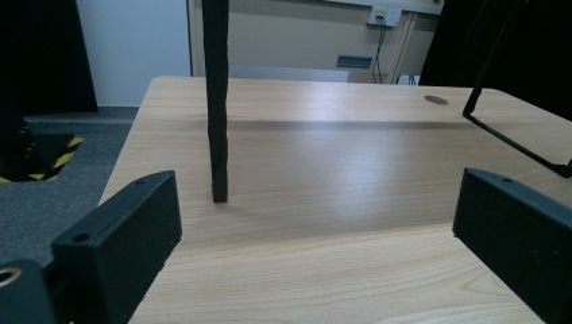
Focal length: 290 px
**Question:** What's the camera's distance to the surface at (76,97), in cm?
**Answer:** 140 centimetres

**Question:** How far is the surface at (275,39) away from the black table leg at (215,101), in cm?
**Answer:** 152 centimetres

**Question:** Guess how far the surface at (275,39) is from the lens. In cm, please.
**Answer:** 160 centimetres

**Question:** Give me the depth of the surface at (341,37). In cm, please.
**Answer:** 168 centimetres

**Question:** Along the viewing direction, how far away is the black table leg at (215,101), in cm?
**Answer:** 21 centimetres

